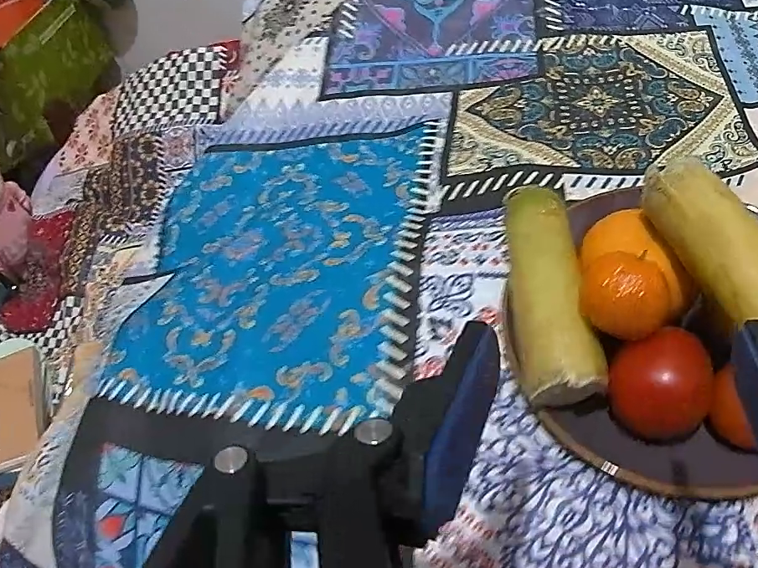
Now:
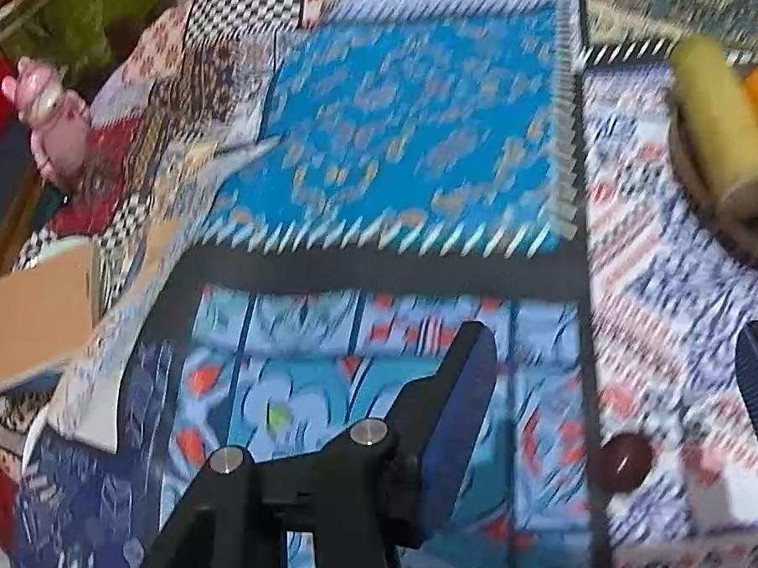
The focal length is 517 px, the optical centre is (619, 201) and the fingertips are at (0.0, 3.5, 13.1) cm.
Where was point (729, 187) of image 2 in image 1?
[538, 387]
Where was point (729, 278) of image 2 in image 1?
[550, 471]
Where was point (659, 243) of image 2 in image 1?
[486, 425]
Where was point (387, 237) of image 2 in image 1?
[239, 412]
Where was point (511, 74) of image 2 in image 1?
[363, 222]
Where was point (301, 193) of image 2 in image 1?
[174, 356]
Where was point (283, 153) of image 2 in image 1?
[161, 307]
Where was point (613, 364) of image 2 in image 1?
[430, 553]
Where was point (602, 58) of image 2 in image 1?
[458, 195]
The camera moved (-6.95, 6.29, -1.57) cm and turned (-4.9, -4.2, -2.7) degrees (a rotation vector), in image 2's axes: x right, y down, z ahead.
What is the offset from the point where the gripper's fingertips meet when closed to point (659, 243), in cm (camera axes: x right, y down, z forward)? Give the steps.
In image 1: (486, 425)
Lens distortion: too large to triangulate
Estimated depth ≈ 24.3 cm
Right of the camera = (x - centre x) * depth / focal length = (659 - 619) * 24.3 / 517 = 1.9 cm
Down from the camera = (y - centre y) * depth / focal length = (243 - 201) * 24.3 / 517 = 2.0 cm
From the fingertips = (right, down, depth) - fingertips = (1.9, 2.0, 24.3) - (0.0, 3.5, 13.1) = (1.9, -1.5, 11.2) cm
Between the fingers? no
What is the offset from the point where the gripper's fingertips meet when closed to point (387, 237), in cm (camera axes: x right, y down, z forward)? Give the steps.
In image 1: (239, 412)
Lens distortion: too large to triangulate
Estimated depth ≈ 22.7 cm
Right of the camera ≈ -11.0 cm
Down from the camera ≈ 1.7 cm
From the fingertips = (right, down, depth) - fingertips = (-11.0, 1.7, 22.7) - (0.0, 3.5, 13.1) = (-11.0, -1.8, 9.6) cm
Between the fingers? no
